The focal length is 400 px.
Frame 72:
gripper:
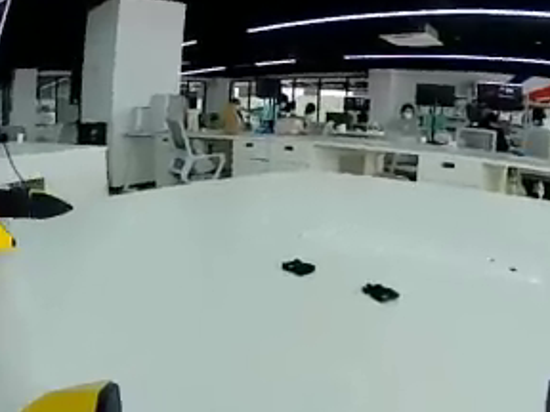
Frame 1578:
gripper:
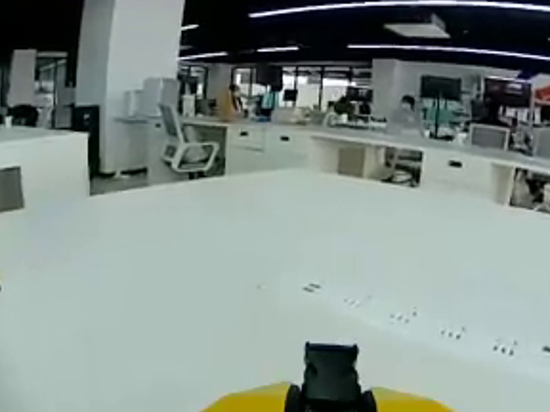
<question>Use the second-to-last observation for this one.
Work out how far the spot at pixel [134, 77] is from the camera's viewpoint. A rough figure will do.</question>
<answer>4.6 m</answer>
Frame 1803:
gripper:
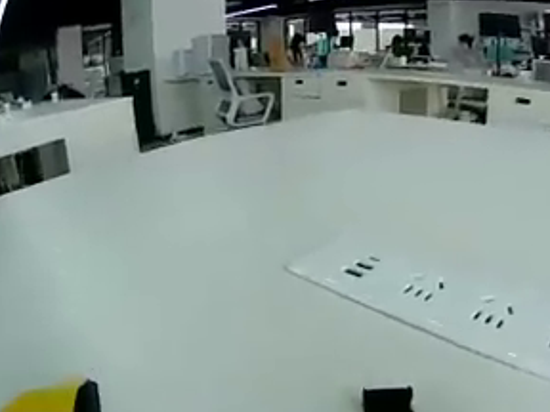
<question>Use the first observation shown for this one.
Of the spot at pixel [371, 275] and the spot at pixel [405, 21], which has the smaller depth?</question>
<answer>the spot at pixel [371, 275]</answer>
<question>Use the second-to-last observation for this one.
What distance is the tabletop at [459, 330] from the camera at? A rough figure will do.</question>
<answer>0.3 m</answer>
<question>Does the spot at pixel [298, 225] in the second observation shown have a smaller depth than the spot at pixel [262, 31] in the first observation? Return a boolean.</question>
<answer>true</answer>
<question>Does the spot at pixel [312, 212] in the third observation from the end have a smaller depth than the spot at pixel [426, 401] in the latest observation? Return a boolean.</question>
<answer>false</answer>
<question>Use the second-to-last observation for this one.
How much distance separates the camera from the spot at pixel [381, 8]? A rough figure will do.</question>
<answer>4.5 m</answer>
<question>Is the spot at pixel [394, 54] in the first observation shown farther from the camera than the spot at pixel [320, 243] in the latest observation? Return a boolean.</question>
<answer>true</answer>
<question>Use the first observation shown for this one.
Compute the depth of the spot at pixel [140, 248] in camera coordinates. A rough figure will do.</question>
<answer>0.5 m</answer>
